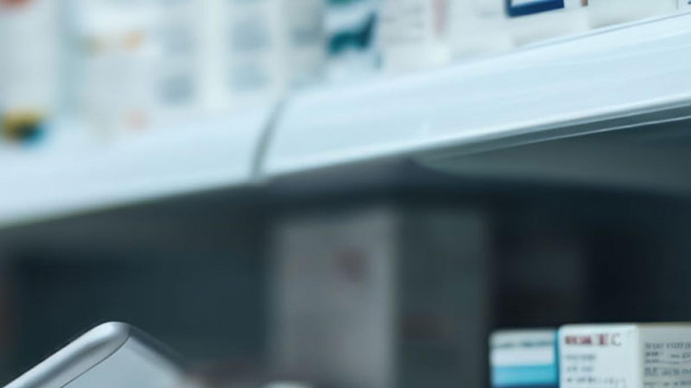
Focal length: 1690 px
- the white product packaging at (380, 297) aperture needed: 0.08 m
